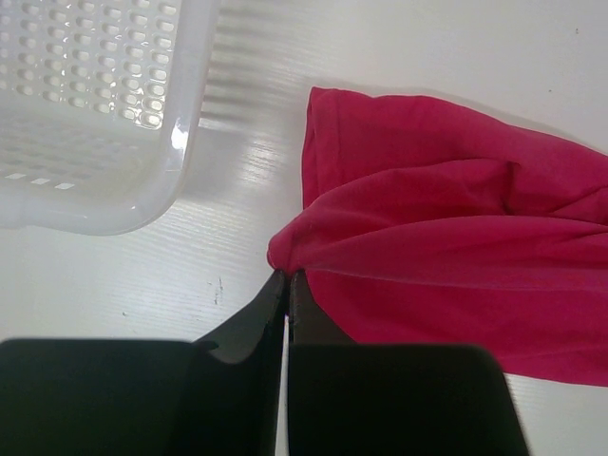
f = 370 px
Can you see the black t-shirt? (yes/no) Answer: no
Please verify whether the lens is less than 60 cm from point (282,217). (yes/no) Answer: yes
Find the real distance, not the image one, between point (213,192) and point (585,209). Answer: That's roughly 25 cm.
